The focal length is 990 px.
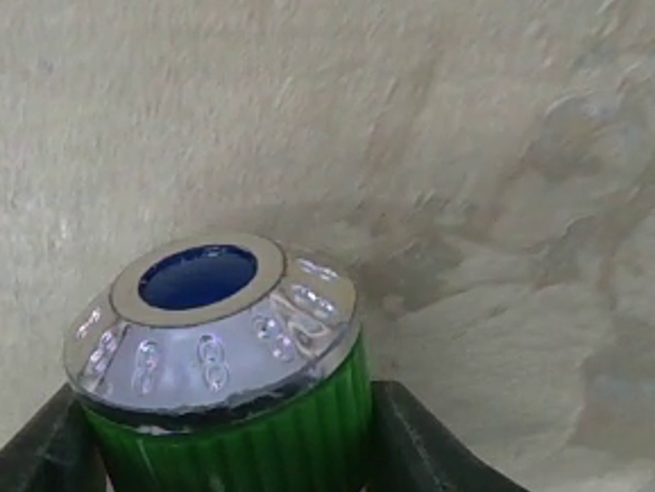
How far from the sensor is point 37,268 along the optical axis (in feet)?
0.508

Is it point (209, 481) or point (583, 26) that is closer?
point (209, 481)

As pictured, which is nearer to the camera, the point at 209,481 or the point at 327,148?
the point at 209,481

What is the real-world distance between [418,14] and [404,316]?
0.152ft

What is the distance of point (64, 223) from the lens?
0.152 meters

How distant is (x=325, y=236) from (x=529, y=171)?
3.2cm

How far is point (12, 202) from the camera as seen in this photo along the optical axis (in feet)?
0.496

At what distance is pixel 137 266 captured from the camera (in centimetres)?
13.8

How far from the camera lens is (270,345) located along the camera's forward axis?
0.122 m

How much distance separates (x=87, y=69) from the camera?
0.145 m

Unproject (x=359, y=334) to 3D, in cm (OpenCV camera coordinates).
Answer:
(0.4, 1.2, 13.0)

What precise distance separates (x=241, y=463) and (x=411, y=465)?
0.077 ft

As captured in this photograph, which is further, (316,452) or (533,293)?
(533,293)

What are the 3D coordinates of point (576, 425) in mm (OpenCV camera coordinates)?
(41, 30, 164)

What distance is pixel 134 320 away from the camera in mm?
126

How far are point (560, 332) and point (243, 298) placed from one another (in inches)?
2.25

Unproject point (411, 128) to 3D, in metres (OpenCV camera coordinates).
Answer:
(0.012, -0.017, 0.148)

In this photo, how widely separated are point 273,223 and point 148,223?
0.019m

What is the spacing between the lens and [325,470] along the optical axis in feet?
0.418

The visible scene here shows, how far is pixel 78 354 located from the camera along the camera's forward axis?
5.10 inches
